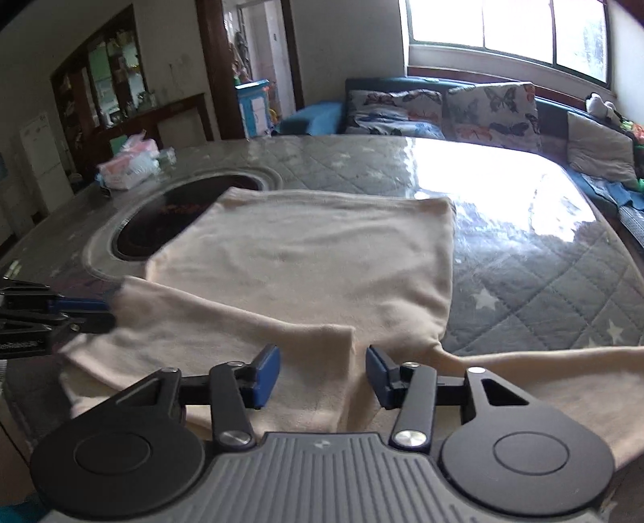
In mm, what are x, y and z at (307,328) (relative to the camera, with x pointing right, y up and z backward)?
(-10, -29, -174)

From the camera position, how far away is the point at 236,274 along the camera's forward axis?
235mm

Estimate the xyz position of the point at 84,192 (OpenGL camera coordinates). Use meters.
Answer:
(-0.651, 0.238, -0.589)

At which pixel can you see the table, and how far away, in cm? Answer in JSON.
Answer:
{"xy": [543, 258], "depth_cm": 21.8}

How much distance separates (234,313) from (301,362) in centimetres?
6.0

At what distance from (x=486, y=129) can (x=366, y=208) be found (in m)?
1.663

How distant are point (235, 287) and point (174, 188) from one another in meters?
0.336

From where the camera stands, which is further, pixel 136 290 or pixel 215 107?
pixel 215 107

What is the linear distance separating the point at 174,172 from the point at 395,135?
4.313 feet

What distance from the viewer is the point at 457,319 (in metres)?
0.183

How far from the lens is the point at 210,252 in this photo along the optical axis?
0.266 m

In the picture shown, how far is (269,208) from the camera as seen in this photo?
31.8 centimetres

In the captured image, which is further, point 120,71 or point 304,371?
point 120,71

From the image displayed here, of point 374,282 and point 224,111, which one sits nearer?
point 374,282

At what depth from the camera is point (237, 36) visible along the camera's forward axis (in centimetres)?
266.3

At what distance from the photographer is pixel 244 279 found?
229 mm

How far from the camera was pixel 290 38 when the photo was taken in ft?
5.212

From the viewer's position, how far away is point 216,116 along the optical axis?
2.199m
